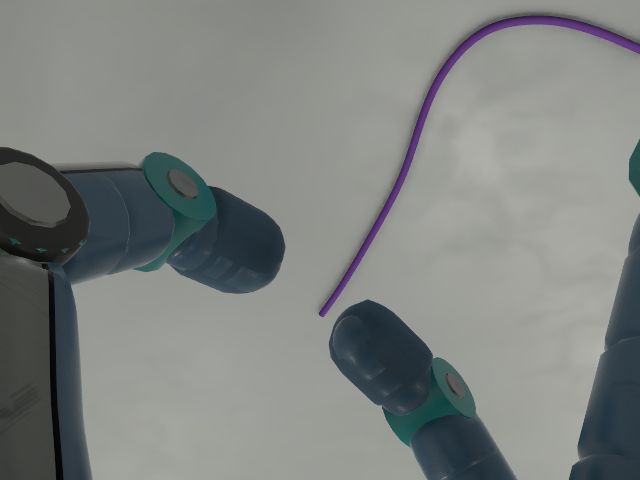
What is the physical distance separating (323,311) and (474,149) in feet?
0.290

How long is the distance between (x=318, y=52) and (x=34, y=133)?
0.320 feet

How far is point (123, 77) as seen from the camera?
0.636 feet

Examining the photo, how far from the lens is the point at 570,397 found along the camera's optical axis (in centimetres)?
29.1

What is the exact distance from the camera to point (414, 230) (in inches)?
9.13

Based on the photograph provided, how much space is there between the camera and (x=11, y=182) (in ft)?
0.215

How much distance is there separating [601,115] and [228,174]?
129mm

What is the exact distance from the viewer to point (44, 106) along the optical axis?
0.651 ft

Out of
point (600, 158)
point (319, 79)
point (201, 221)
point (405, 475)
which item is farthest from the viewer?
point (405, 475)

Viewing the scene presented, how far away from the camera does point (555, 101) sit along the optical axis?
20.4 centimetres

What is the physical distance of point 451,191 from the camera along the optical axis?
0.730 ft

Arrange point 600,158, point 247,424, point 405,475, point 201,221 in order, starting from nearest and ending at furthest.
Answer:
point 201,221 < point 600,158 < point 247,424 < point 405,475

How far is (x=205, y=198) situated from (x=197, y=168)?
12.1 cm

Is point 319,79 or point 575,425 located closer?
point 319,79

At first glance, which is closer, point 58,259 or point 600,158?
point 58,259

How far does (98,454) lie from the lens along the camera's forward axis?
0.993ft

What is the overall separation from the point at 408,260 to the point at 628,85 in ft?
0.317

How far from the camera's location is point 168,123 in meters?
0.203

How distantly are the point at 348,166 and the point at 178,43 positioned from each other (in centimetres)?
6.9

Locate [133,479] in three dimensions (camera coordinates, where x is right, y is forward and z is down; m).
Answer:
(-0.096, 0.316, 0.123)

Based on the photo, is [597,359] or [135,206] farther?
[597,359]

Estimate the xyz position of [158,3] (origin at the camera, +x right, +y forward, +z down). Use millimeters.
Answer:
(-48, 181, -70)

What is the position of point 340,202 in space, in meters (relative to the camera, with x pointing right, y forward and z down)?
(0.007, 0.224, -0.014)
